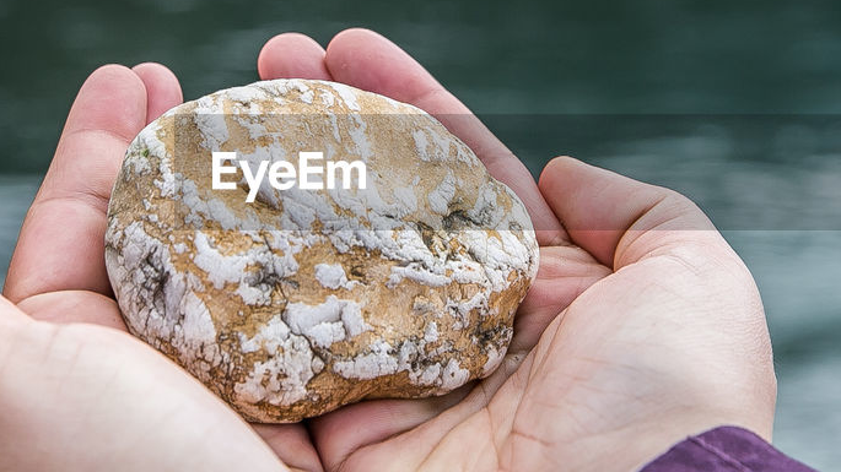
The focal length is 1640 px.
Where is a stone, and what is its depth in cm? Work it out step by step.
Position in the image: (316, 250)
Endpoints: (108, 212), (527, 285)
Apparent size = √((527 − 108)² + (285 − 212)²) = 425 px
Real size ≈ 9.7 cm
Depth = focal length × real size / apparent size = 1640 × 9.7 / 425 = 37.4 cm
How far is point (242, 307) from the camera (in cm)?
36.2
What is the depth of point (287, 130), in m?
0.39
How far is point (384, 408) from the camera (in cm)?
37.9
